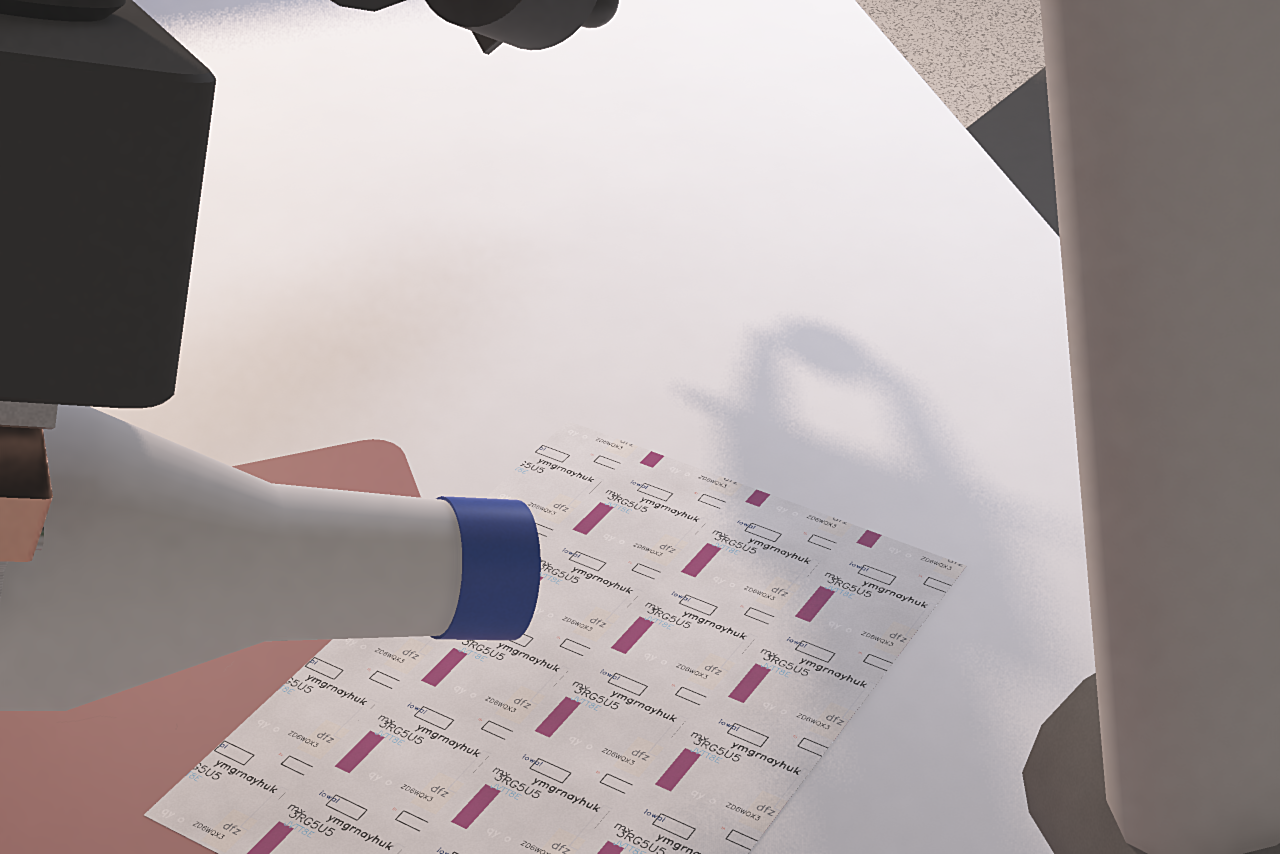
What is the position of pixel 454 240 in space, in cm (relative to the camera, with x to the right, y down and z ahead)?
(-10.1, -10.2, 115.0)

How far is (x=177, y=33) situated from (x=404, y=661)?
62.7 centimetres

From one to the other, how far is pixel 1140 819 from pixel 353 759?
381mm

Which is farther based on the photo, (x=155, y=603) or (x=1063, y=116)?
(x=1063, y=116)

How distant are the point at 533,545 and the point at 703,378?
0.610m

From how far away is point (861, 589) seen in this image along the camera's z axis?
0.913 metres

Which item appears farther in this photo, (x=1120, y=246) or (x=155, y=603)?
(x=1120, y=246)

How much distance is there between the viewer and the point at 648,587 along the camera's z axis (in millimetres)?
916

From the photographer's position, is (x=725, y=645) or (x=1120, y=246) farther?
(x=725, y=645)

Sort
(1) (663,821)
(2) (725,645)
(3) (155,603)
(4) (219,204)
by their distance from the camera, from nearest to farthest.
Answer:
(3) (155,603) → (1) (663,821) → (2) (725,645) → (4) (219,204)

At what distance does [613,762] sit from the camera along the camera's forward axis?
0.833 meters

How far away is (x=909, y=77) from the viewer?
50.88 inches

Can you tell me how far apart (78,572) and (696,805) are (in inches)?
18.32

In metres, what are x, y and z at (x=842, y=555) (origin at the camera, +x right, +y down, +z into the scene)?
(0.090, 0.057, 0.931)

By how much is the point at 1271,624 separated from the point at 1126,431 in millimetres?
63

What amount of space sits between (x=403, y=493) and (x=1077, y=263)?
57.2 cm

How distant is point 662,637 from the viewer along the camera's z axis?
2.922ft

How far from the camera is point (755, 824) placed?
0.805 meters

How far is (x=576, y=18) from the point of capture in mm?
1047

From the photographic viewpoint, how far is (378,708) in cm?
86.0

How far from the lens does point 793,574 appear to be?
92.1cm

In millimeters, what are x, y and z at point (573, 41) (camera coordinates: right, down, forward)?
(-42, -245, 1340)

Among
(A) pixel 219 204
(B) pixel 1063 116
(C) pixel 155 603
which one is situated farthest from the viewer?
(A) pixel 219 204
